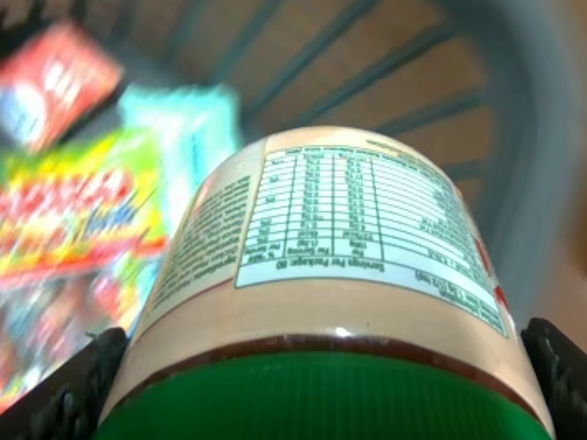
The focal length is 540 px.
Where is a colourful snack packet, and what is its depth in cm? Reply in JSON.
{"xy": [56, 79], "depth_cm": 34.6}
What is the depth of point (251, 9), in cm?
30.3
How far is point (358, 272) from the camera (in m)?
0.074
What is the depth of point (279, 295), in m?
0.071
